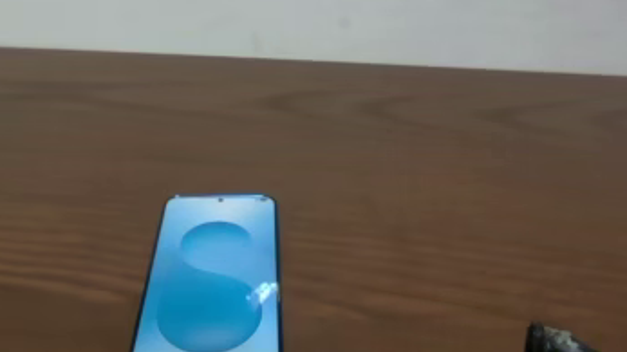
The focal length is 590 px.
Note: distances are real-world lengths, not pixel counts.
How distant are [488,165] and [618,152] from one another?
0.372ft

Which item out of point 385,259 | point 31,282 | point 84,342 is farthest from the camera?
point 385,259

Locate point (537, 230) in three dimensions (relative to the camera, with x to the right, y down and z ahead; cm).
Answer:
(14.5, 3.5, 39.8)

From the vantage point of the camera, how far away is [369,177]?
0.44 m

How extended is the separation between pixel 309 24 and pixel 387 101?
0.404ft

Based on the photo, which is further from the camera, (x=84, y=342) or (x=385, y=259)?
(x=385, y=259)

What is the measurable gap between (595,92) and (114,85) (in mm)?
458

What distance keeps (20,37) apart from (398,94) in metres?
0.40

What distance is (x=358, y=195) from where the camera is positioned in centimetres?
41.8

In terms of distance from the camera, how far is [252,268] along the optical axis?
1.106ft

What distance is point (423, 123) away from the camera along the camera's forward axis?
510mm

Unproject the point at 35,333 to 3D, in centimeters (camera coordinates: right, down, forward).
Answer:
(-14.6, 8.2, 29.7)

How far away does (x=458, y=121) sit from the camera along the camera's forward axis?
0.52m

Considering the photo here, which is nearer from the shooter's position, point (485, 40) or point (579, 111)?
point (579, 111)

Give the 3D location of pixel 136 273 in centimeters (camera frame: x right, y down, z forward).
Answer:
(-10.4, 5.7, 33.7)

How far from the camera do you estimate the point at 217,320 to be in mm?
303

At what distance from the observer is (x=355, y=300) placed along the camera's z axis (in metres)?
0.34

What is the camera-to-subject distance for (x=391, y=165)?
1.483 ft

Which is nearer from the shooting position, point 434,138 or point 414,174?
point 414,174

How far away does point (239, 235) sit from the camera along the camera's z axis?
0.36 meters

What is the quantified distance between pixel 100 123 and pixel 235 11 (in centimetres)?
19.1

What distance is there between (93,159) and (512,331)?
1.013 ft

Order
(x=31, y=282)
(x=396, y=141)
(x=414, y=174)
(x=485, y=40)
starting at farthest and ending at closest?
(x=485, y=40), (x=396, y=141), (x=414, y=174), (x=31, y=282)
